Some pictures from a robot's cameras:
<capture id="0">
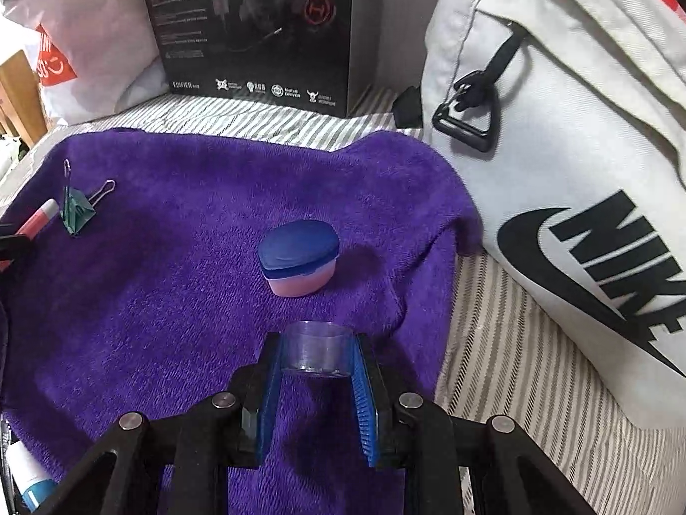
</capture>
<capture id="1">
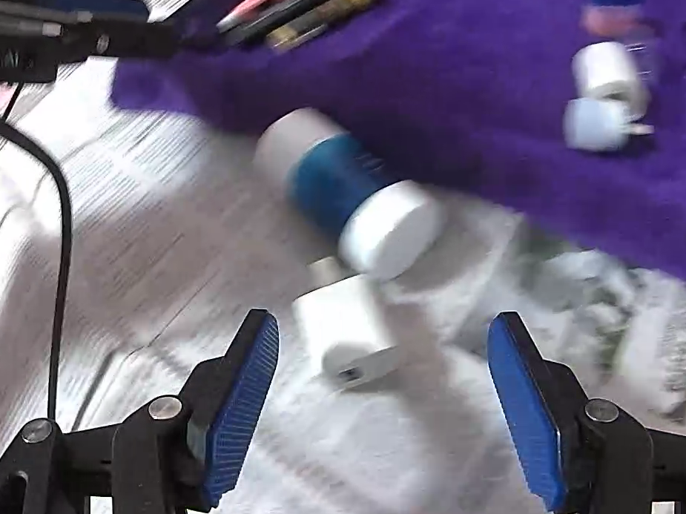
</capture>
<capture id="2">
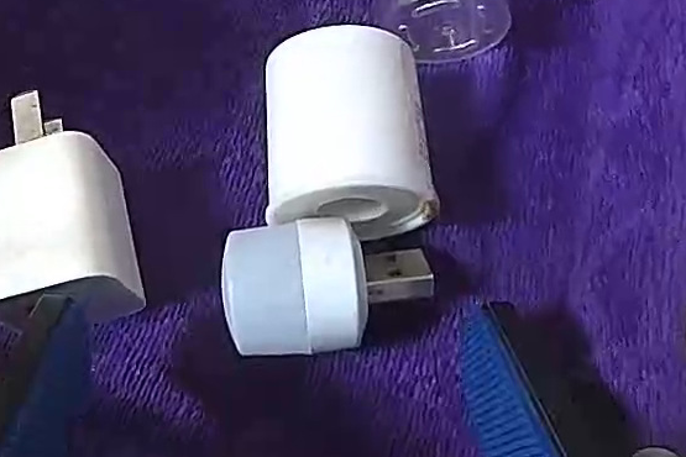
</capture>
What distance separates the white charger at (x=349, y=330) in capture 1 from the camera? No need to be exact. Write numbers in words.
Fourteen centimetres
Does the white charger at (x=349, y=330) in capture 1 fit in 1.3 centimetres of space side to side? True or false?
False
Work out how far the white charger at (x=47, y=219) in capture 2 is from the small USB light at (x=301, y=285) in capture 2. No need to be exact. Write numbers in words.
Four centimetres
